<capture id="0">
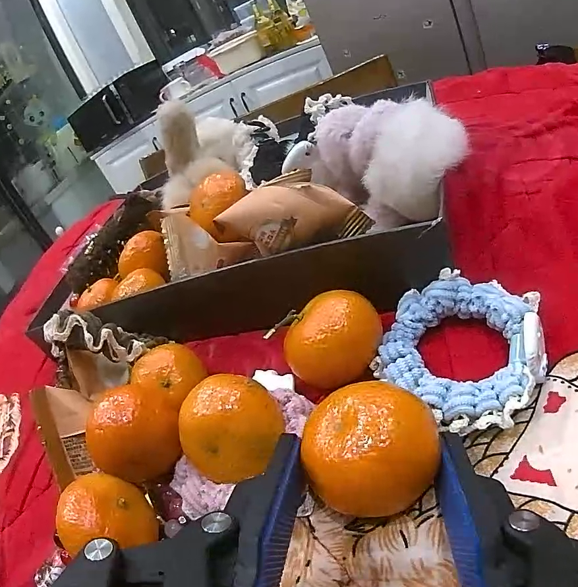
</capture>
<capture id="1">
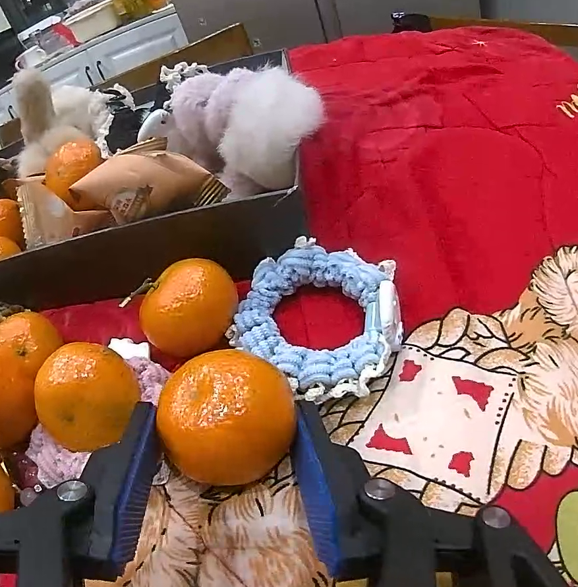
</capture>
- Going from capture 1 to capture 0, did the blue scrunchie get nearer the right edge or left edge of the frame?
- Right edge
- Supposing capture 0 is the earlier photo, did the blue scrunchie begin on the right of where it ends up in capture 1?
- Yes
